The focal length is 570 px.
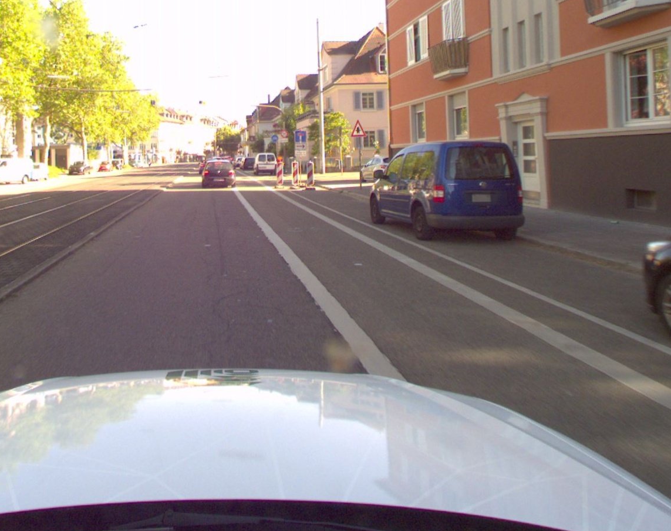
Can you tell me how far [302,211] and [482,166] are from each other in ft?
20.8

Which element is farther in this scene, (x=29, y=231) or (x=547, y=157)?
(x=547, y=157)

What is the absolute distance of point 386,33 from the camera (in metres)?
25.5

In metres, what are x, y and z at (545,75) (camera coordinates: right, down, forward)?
(4.96, -4.64, 14.88)

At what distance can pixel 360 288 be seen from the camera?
6971 mm

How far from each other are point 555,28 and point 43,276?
507 inches

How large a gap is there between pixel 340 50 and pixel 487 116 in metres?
33.9

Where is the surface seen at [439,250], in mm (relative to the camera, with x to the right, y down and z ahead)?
(1559, -288, 9943)

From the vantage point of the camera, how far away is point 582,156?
13950mm

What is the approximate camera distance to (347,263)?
8510 mm

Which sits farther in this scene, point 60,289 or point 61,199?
point 61,199

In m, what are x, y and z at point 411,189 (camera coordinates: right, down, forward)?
(1.33, -1.47, 11.47)

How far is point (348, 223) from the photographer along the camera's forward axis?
13.4 meters

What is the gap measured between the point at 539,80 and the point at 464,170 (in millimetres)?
5888

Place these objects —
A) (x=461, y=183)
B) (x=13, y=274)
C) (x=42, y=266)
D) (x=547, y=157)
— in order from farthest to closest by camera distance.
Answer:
(x=547, y=157), (x=461, y=183), (x=42, y=266), (x=13, y=274)

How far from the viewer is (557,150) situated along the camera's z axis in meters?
14.7

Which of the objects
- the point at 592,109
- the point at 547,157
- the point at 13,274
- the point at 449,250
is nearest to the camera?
the point at 13,274

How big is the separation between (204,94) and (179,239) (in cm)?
3414

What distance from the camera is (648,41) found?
11658 mm

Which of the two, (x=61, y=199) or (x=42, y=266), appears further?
(x=61, y=199)

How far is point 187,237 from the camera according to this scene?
10660 mm

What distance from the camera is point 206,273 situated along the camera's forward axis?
7.44 meters

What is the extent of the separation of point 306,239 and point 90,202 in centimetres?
1023
